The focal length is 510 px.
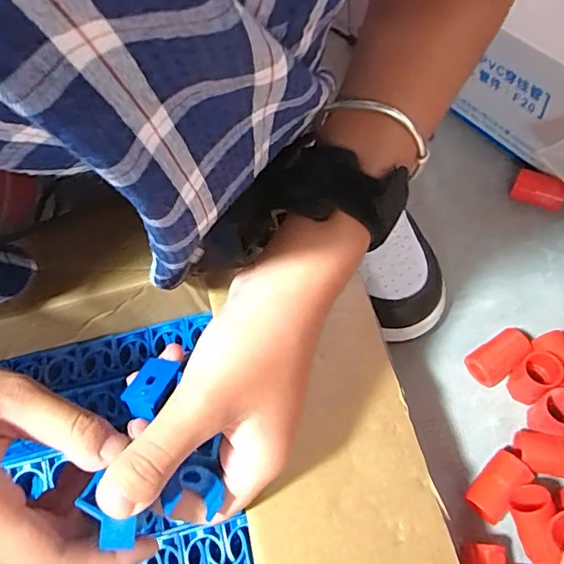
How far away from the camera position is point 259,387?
20.3 centimetres

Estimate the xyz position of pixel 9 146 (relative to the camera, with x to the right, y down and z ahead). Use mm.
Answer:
(-71, -35, 133)

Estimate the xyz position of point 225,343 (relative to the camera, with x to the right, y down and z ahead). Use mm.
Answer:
(-22, 24, 204)

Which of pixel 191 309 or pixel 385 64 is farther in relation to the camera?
pixel 191 309

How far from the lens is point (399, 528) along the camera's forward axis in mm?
253

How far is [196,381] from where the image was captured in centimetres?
19.9

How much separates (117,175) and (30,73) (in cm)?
3.2

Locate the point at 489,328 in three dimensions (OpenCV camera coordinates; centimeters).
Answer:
(14.8, 3.3, 36.5)

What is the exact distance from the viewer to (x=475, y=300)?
380mm

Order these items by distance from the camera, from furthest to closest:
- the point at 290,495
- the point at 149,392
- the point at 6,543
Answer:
the point at 290,495 > the point at 149,392 > the point at 6,543

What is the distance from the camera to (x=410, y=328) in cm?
35.1

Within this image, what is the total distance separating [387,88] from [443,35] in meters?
0.036

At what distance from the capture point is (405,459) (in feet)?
0.896

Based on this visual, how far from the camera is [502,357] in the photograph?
13.25 inches

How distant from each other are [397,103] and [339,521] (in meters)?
0.197

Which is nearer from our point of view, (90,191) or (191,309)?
(191,309)

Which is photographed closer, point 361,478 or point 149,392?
point 149,392

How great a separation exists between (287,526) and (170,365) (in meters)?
0.094

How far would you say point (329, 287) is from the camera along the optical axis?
8.49 inches

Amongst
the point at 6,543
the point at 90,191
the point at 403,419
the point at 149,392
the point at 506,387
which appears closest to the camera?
the point at 6,543

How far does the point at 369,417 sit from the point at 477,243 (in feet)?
0.651

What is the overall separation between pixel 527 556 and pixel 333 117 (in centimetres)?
26.7

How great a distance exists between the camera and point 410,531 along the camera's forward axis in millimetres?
253
